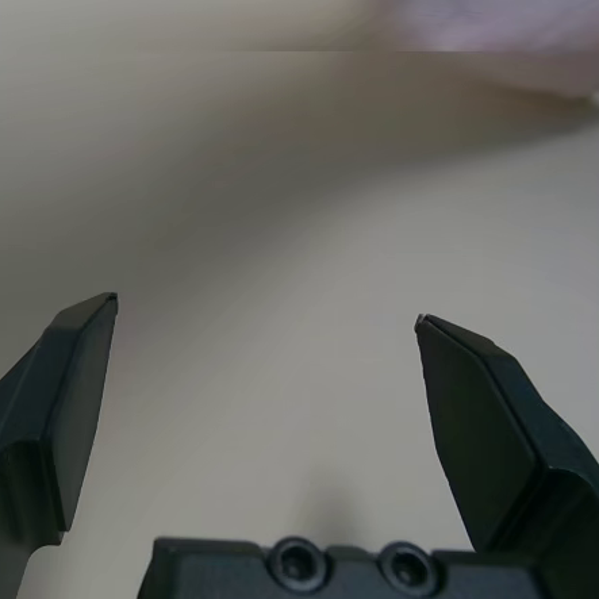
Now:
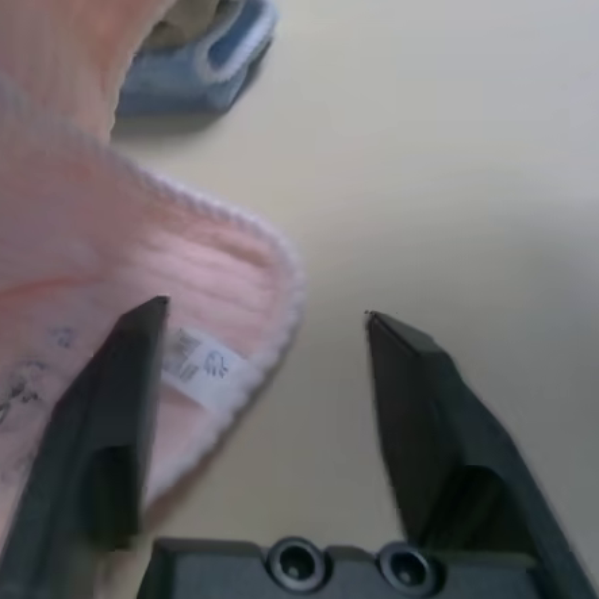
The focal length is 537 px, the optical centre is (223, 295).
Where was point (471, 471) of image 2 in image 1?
on the gripper
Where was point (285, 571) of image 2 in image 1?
on the gripper
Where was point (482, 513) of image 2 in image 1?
on the gripper
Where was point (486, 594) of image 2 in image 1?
on the gripper
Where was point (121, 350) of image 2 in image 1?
on the gripper
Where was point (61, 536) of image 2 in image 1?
on the gripper
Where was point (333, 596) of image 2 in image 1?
on the gripper
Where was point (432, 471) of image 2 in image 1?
on the gripper
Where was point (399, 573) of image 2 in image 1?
on the gripper
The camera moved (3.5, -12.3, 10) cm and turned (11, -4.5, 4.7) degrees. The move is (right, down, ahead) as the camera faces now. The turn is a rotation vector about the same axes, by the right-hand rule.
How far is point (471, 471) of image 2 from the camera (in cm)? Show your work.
Same point in image 1: it moves with the camera, so can't triangulate
Depth ≈ 8.0 cm
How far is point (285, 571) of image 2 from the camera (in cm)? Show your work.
Same point in image 1: it moves with the camera, so can't triangulate
Depth ≈ 6.0 cm
